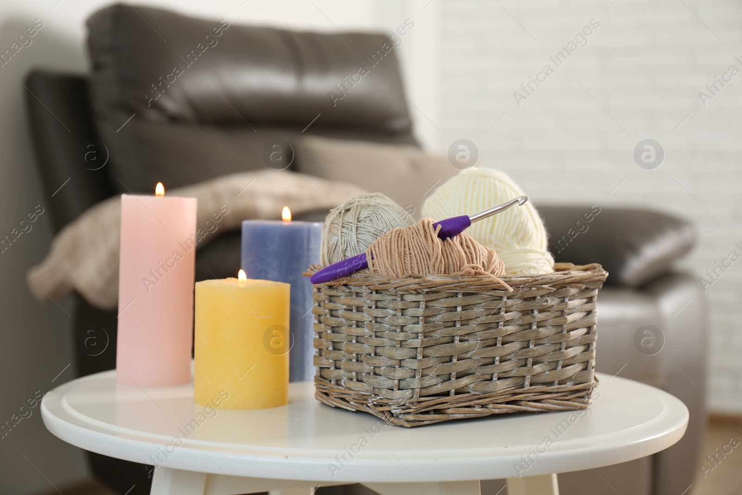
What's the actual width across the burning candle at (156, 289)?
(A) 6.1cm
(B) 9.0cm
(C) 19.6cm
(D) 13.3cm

A

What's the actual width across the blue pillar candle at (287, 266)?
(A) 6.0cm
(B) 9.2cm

A

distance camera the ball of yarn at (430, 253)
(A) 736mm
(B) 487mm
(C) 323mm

A

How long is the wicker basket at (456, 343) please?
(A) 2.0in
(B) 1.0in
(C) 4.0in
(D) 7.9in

D

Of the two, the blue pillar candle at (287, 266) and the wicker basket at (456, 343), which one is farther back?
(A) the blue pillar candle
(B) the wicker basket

A

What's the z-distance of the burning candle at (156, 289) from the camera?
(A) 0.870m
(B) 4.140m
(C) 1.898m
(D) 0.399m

A

